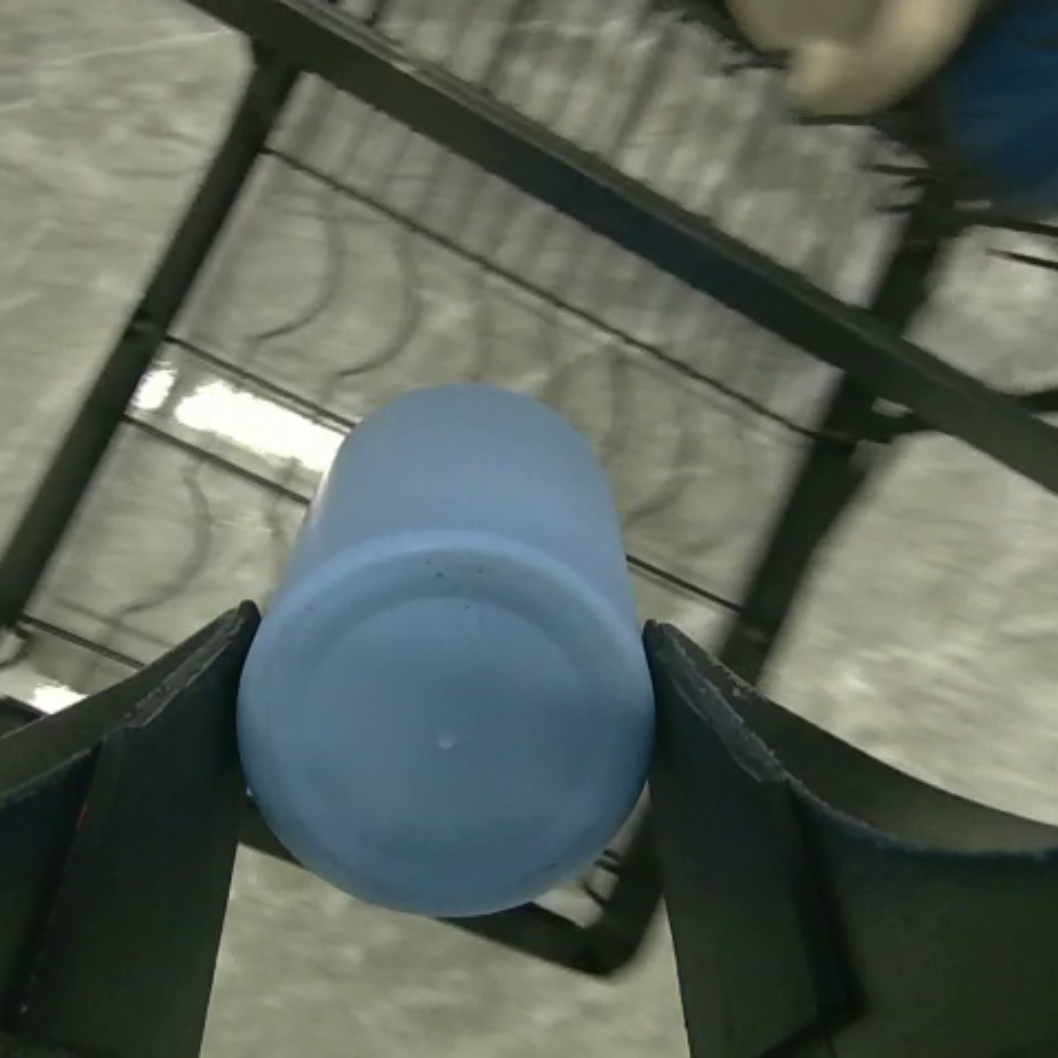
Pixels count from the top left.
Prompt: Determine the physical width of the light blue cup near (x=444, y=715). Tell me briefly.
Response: roughly 5.6 centimetres

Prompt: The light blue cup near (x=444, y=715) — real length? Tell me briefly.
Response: close to 8.7 centimetres

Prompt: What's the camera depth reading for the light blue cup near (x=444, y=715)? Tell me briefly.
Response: Estimated at 12.1 centimetres.

